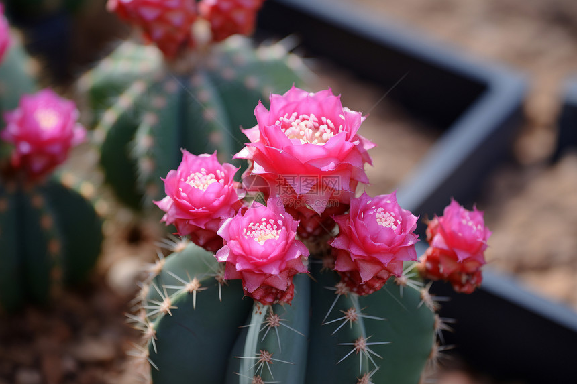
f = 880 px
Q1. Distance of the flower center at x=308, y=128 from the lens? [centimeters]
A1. 29.1 cm

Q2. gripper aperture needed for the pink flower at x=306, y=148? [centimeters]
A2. 4.0 cm

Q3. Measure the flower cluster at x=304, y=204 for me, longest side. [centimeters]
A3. 10.5 cm

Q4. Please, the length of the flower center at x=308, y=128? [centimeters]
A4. 2.2 cm

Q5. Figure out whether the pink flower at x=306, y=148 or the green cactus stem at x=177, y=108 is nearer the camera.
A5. The pink flower

